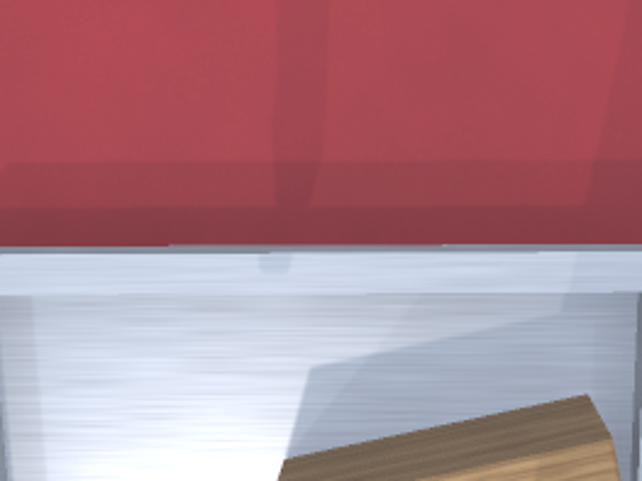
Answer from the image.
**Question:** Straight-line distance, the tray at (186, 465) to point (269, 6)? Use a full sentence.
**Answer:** A string stretched from the tray at (186, 465) to point (269, 6) would measure 9.1 cm.

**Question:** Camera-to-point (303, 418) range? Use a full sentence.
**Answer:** The estimated depth of point (303, 418) from the camera is 22.9 cm.

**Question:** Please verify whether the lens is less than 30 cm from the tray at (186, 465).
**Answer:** yes

